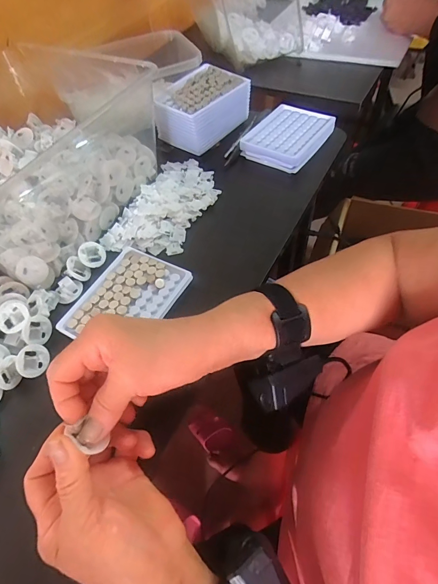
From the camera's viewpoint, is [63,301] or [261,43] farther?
[261,43]

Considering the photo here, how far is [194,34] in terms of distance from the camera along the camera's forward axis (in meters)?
0.798

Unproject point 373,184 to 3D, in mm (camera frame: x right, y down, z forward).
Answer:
(426, -296, 949)

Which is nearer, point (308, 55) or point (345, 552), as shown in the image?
point (345, 552)

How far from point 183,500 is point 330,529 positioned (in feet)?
2.339

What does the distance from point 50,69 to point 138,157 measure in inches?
6.86

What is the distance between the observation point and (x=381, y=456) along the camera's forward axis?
24.4 centimetres

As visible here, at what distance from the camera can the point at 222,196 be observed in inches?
19.31

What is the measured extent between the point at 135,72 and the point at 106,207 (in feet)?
0.566

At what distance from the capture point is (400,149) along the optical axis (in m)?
0.887

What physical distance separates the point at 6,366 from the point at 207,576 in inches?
10.16

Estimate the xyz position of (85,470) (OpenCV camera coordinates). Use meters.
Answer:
(-0.092, 0.123, 0.237)

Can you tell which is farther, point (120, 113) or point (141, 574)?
point (120, 113)

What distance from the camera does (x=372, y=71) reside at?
70.4 centimetres

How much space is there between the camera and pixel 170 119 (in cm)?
52.7

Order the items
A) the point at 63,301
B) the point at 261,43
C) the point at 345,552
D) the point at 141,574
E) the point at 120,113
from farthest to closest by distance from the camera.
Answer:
the point at 261,43
the point at 120,113
the point at 63,301
the point at 345,552
the point at 141,574

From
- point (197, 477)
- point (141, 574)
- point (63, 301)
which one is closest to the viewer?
point (141, 574)

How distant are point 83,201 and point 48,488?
31.5 cm

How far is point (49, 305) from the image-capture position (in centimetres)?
39.9

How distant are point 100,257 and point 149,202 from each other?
0.105m

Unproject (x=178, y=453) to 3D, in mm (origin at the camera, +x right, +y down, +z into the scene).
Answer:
(-109, 437, 932)

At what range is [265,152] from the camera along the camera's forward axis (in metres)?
0.508

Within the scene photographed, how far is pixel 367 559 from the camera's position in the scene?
218 millimetres
